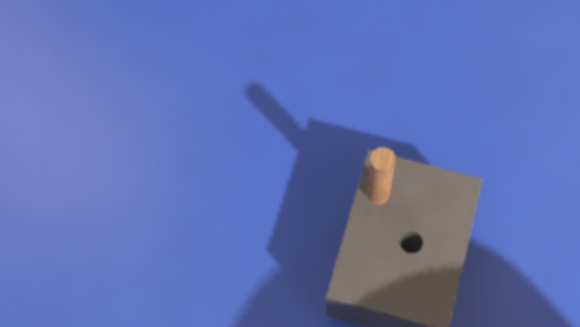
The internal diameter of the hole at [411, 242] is 1 centimetre.
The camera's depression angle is 67°.
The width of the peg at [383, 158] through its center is 1 centimetre.
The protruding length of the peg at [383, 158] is 4 centimetres.
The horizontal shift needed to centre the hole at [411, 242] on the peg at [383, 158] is 3 centimetres.
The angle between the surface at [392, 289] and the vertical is 90°.
